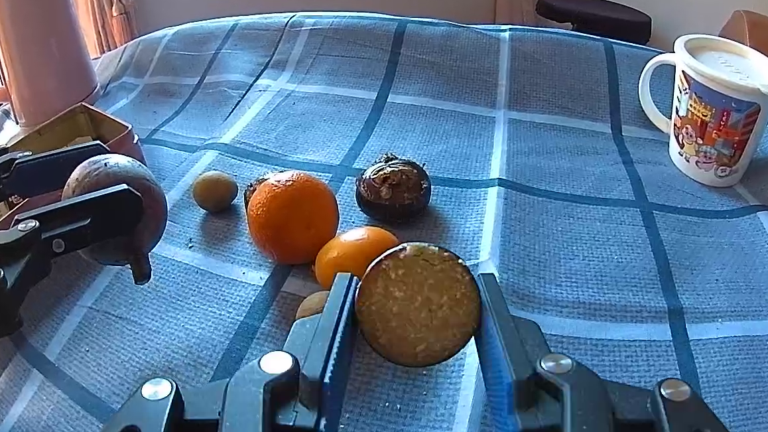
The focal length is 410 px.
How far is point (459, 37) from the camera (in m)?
0.376
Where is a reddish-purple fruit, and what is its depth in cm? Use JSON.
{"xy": [110, 169], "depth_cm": 12.9}
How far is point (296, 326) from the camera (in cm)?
9.5
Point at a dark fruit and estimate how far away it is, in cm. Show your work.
Position in the image: (394, 190)
Edge pixels: (365, 213), (423, 167)
Size in the image = sqrt((423 - 365)^2 + (213 - 167)^2) = 74 px
True size ≈ 4.3 cm
Depth = focal length * true size / size in the image = 410 * 4.3 / 74 = 23.8 cm
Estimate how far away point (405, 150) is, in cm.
29.8
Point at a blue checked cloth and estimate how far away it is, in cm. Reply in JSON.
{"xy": [689, 265], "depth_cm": 19.6}
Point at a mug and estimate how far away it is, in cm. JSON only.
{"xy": [725, 85], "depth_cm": 20.9}
